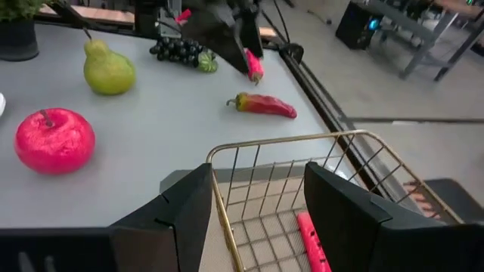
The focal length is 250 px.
### Should you shift left or right to be lined up with the green pear?
Left

### Is the watermelon slice @ (318, 261) right of the gripper or left of it?
Right

### What's the distance between the gripper's fingertips and the red apple? No need to be exact. Say it as you would aloud.
Twenty-eight centimetres

### In the camera on the hand, the green pear is how much up or down from the gripper center line? No need to be exact. Say it as you would aloud.
Up one centimetre

### how far away is the watermelon slice @ (318, 261) from the camera in this shot
No need to be exact. Say it as you would aloud.
Twenty-nine centimetres

### For the gripper to line up with the watermelon slice @ (318, 261), what vertical move in the tool frame is needed? No need to be exact. Say it as you would aloud.
Down eighteen centimetres

